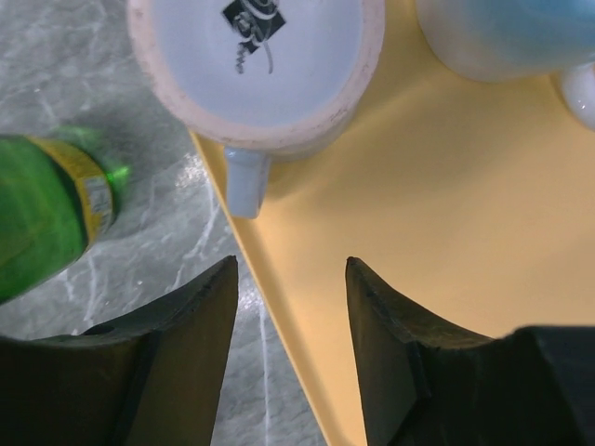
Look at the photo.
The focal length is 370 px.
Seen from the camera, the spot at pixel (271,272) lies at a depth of 213 mm.
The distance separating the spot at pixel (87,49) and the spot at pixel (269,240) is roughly 136 mm.
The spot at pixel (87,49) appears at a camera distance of 184 mm.
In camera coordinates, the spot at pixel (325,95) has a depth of 102 mm.
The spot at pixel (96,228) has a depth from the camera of 176 mm.
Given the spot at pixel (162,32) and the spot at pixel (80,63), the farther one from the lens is the spot at pixel (80,63).
